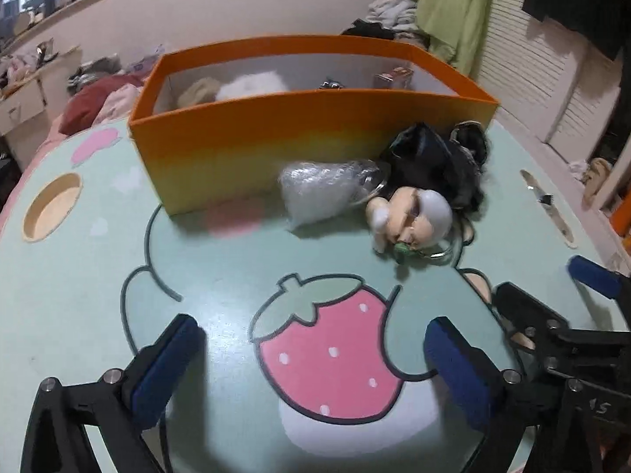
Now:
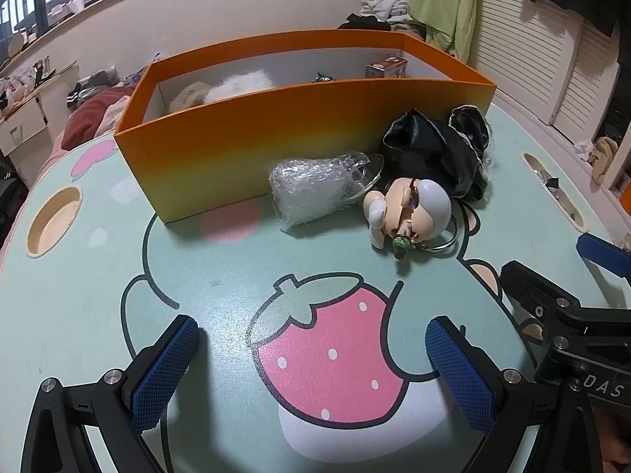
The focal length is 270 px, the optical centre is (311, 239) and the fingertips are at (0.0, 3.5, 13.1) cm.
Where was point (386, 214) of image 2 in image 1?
[390, 220]
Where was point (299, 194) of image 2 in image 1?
[308, 196]
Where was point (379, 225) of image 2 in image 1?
[382, 230]
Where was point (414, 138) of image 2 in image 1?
[420, 150]
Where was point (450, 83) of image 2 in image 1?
[456, 98]
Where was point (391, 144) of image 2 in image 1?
[399, 153]
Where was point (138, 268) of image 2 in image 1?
[140, 259]
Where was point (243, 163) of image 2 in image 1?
[252, 162]
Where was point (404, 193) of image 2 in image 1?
[408, 201]
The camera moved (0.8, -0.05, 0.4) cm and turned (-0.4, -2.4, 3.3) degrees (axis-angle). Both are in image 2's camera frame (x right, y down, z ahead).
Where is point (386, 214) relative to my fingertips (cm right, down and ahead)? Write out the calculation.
Same point in image 1: (390, 220)
Lens distortion: small
Without the rotation = (390, 220) rotated by (0.4, 2.4, -3.3) degrees = (401, 213)
Disparity in x = 401 − 386 = 15 px
Pixels from centre = 401 − 311 = 90 px
Depth = (focal length × move right − pixels from centre × move ahead) ÷ disparity = (270 × 0.8 − 90 × 0.4) ÷ 15 = (216 − 36) ÷ 15 = 180 ÷ 15 = 12.0 cm
Right of the camera ≈ 3.5 cm
Down from the camera ≈ -1.2 cm
Offset = (right, down, depth) − fingertips = (3.5, -1.2, 12.0) − (0.0, 3.5, 13.1) = (3.5, -4.7, -1.1) cm
Would closing now pinch that exact spot? no
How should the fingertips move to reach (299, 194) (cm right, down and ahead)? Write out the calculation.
Same point in image 1: (308, 196)
Lens distortion: small
Without the rotation = (308, 196) rotated by (0.4, 2.4, -3.3) degrees = (317, 194)
Disparity in x = 317 − 299 = 18 px
Pixels from centre = 317 − 311 = 6 px
Depth = (focal length × move right − pixels from centre × move ahead) ÷ disparity = (270 × 0.8 − 6 × 0.4) ÷ 18 = (216 − 2.4) ÷ 18 = 213.6 ÷ 18 = 11.9 cm
Right of the camera = (x − centre x) × depth ÷ focal length = (299 − 311) × 11.9 ÷ 270 = -0.5 cm
Down from the camera = (y − centre y) × depth ÷ focal length = (194 − 239) × 11.9 ÷ 270 = -2.0 cm
Offset = (right, down, depth) − fingertips = (-0.5, -2.0, 11.9) − (0.0, 3.5, 13.1) = (-0.5, -5.5, -1.2) cm
Would closing now pinch that exact spot? no
